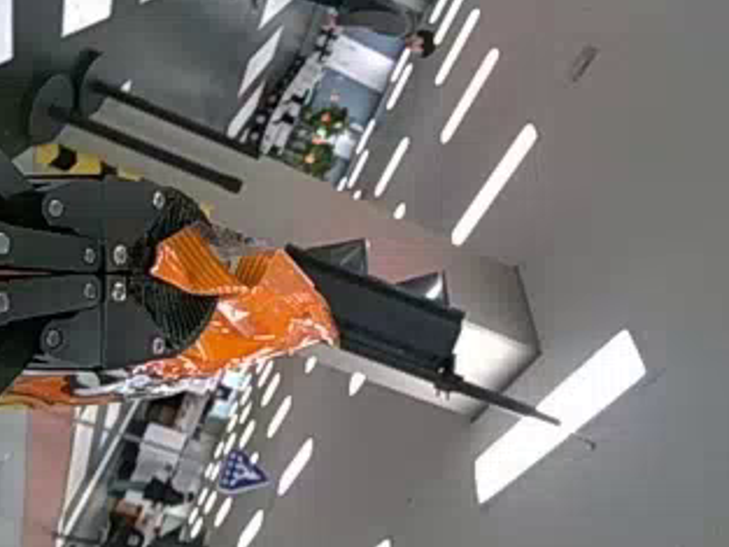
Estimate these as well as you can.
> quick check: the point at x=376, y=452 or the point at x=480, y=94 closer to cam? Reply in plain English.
In this photo, of the point at x=376, y=452 and the point at x=480, y=94, the one closer to the camera is the point at x=376, y=452.
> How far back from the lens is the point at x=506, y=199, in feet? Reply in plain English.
Seen from the camera, the point at x=506, y=199 lies at a depth of 13.0 feet.
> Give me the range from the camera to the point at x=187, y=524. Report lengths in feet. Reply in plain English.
The depth of the point at x=187, y=524 is 35.0 feet.
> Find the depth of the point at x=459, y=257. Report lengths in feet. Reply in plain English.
The distance from the camera to the point at x=459, y=257 is 10.5 feet.
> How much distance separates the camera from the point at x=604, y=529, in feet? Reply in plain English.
The point at x=604, y=529 has a depth from the camera of 6.4 feet.
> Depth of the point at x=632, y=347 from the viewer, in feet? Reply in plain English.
The camera depth at the point at x=632, y=347 is 7.1 feet.
